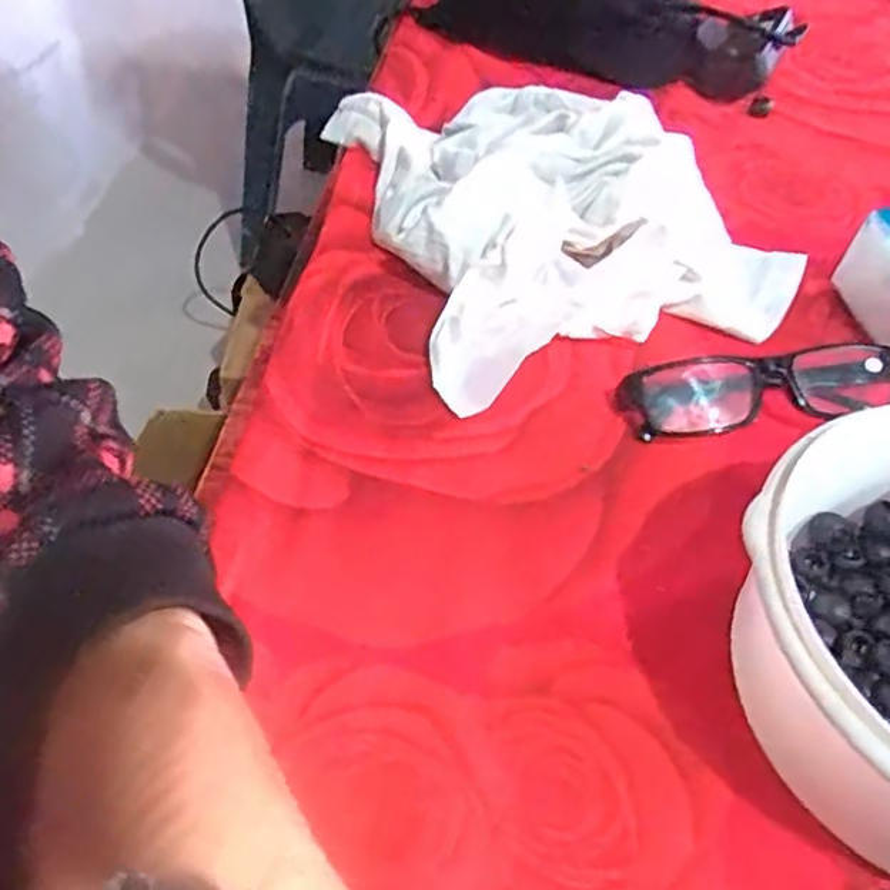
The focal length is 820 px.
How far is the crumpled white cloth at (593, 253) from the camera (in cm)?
47.2
